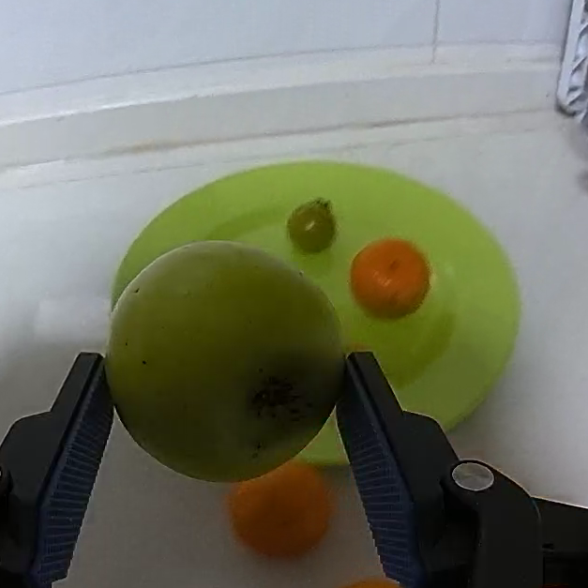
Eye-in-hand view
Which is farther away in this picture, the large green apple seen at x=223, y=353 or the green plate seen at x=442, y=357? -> green plate
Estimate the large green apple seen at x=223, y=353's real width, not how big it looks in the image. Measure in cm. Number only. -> 4.6
